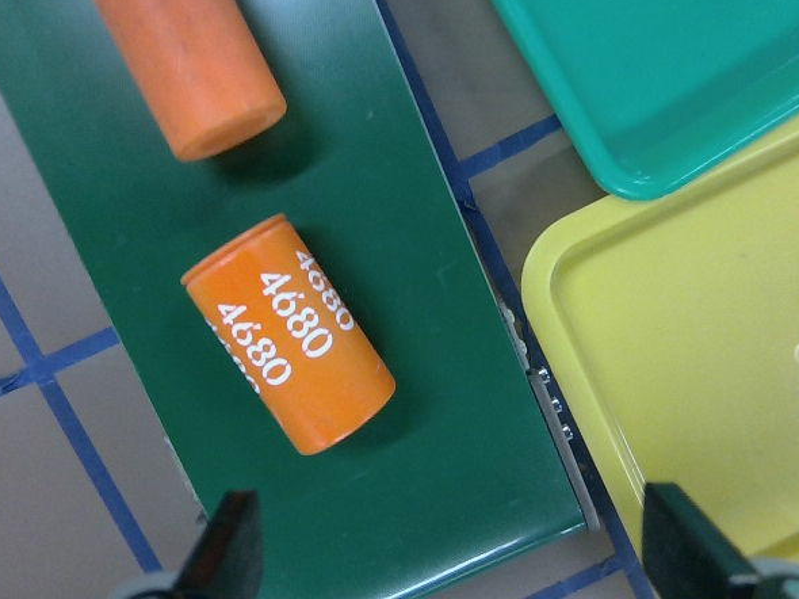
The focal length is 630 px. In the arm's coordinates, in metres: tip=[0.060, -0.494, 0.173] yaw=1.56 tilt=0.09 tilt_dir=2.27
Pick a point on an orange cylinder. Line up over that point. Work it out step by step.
Orange cylinder: at (168, 8)
Going straight down, the gripper lands at: (413, 397)
Error right in the picture ~ -0.087 m
Error up in the picture ~ 0.150 m
Picture right, in the arm's axes = (cos(yaw), sin(yaw)) = (cos(1.56), sin(1.56)) = (0.011, 1.000)
Picture up, in the arm's axes = (-sin(yaw), cos(yaw)) = (-1.000, 0.011)
Move = error right * picture right + error up * picture up = -0.087 * (0.011, 1.000) + 0.150 * (-1.000, 0.011) = (-0.151, -0.085) m
Goal = tip + move = (0.060, -0.494) + (-0.151, -0.085) = (-0.091, -0.579) m
Distance to move = sqrt((-0.151)**2 + (-0.085)**2) = 0.173 m
Lined up before moving (within 0.02 m)? 0.173 >= 0.02, so no
